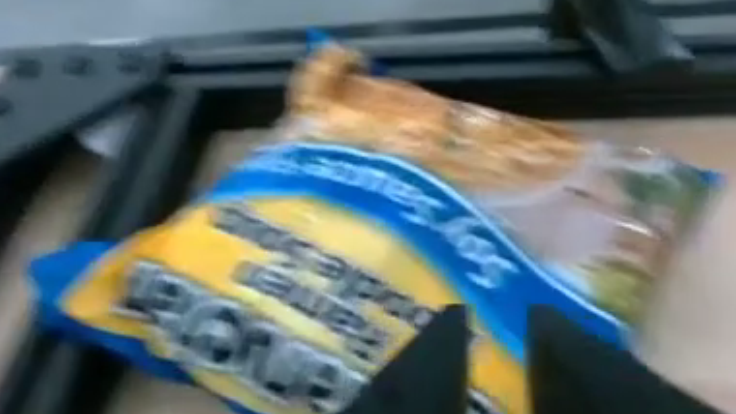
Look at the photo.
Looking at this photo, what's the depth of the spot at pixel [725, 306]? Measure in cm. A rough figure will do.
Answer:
19 cm
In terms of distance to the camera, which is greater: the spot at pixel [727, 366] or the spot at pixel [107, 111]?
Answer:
The spot at pixel [107, 111]
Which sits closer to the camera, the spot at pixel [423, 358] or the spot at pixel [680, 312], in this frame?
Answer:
The spot at pixel [423, 358]
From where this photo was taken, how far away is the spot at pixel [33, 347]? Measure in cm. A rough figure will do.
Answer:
20 cm
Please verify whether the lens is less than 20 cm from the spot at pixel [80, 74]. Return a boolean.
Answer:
False
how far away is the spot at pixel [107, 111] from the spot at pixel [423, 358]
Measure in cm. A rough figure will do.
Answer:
22 cm
